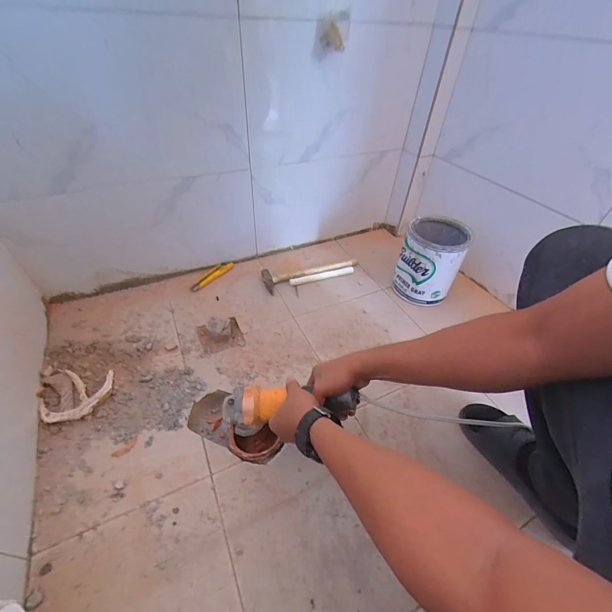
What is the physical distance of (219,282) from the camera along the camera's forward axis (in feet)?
3.12

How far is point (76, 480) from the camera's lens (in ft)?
1.81

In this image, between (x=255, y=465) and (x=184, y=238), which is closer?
(x=255, y=465)

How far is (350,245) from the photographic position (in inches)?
45.86

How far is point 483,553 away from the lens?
0.713 feet

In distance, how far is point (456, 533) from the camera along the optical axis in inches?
9.16

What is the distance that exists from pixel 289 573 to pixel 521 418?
0.52 m

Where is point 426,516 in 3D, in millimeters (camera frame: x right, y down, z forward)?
(97, 169, 248)

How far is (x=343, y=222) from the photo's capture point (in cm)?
115.7

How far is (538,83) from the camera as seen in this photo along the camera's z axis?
797 mm

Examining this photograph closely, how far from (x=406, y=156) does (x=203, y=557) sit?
1171mm

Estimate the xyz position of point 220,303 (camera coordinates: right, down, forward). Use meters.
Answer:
(-0.247, -0.008, 0.895)

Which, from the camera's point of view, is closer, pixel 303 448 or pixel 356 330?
pixel 303 448

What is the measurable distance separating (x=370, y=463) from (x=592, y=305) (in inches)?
10.52

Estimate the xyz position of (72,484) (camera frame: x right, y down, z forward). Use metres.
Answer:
(-0.411, 0.314, 0.545)

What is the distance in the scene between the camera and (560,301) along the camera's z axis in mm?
338

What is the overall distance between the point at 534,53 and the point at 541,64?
34 millimetres

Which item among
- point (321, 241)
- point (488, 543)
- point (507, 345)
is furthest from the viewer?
point (321, 241)

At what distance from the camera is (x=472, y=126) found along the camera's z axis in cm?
87.3

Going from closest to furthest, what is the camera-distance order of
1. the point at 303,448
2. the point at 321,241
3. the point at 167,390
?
the point at 303,448 → the point at 167,390 → the point at 321,241

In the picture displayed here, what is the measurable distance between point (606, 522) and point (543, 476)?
271 millimetres

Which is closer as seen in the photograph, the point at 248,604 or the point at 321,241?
the point at 248,604

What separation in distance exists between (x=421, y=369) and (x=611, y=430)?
19.9cm
